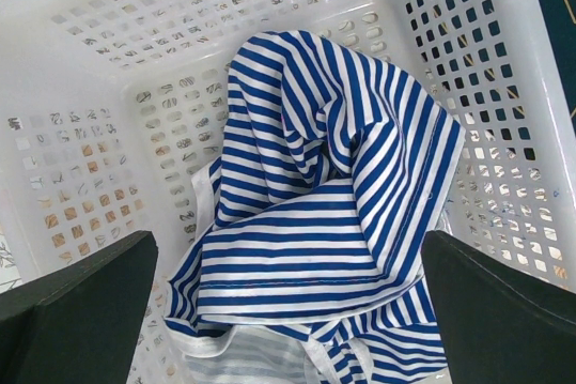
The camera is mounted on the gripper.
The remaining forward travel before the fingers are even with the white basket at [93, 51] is 5.7 inches.
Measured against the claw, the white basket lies left.
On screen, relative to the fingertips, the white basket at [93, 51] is higher.
